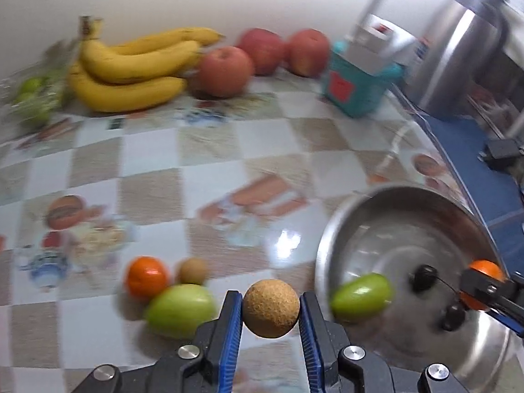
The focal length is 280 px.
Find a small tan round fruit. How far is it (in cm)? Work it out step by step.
Position in the image: (271, 304)
Endpoints: (271, 279), (271, 337)
Size in the image = 337 - 279 = 58 px
Actual size: about 2.4 cm
Depth = focal length * actual size / size in the image = 280 * 2.4 / 58 = 11.6 cm
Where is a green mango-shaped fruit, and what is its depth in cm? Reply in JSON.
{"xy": [365, 296], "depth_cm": 20.5}
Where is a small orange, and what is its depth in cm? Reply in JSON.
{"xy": [146, 277], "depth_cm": 19.5}
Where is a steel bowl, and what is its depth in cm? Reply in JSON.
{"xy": [388, 230], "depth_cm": 27.5}
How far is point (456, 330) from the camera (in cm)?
21.5
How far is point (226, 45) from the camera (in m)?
0.38
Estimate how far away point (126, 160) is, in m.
0.28
